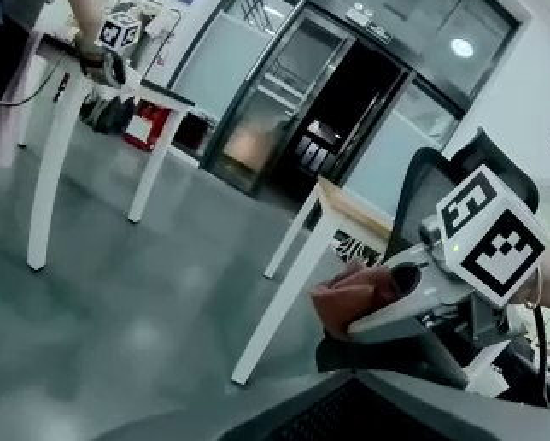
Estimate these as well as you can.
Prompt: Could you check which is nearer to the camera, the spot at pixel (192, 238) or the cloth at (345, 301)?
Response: the cloth at (345, 301)

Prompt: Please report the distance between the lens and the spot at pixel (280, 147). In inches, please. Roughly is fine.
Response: 127 in

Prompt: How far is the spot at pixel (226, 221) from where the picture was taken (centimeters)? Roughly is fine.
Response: 228 cm

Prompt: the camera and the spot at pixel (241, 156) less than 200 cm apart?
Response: no

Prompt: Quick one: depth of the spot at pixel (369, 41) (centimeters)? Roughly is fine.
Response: 278 cm

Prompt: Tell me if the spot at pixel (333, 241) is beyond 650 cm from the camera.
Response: no

